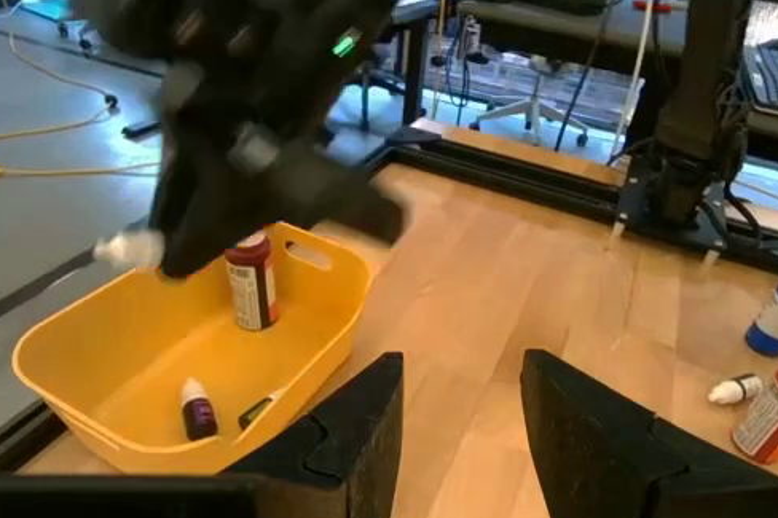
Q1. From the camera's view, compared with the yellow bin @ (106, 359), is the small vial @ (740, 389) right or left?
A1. Right.

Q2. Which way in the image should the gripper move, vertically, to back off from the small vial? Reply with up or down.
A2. Up.

